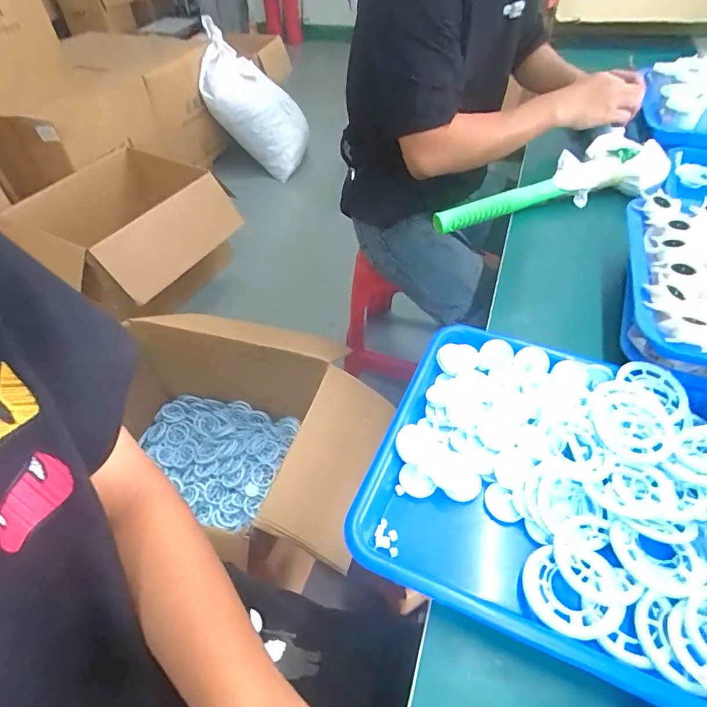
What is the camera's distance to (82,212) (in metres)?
1.868

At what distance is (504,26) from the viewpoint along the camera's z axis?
3.222 feet

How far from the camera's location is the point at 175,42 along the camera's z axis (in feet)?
7.395

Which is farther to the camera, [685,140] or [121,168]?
[121,168]

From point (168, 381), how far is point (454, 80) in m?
0.942

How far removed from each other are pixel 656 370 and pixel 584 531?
6.55 inches

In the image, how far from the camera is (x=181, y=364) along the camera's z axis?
1.123 meters

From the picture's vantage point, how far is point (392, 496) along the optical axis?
0.362 metres

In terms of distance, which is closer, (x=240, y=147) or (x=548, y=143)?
(x=548, y=143)

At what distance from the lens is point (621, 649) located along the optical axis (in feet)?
0.929

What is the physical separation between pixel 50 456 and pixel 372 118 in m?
0.792

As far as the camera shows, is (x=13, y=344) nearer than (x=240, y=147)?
Yes

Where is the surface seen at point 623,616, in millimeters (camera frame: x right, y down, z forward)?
(172, 167, 289)

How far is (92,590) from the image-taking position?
282 millimetres

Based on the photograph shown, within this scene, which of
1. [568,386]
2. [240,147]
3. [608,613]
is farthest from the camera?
[240,147]

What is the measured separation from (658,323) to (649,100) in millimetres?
762

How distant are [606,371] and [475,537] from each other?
19.2 cm

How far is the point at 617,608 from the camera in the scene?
28.9 centimetres

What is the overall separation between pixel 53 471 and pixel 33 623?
80 millimetres

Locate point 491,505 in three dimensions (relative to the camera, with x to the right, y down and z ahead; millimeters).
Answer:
(107, 118, 350)

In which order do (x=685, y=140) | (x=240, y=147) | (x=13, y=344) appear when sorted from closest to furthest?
(x=13, y=344) → (x=685, y=140) → (x=240, y=147)

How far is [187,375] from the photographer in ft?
3.755

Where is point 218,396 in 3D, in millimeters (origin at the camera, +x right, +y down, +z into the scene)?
(-343, 108, 1152)
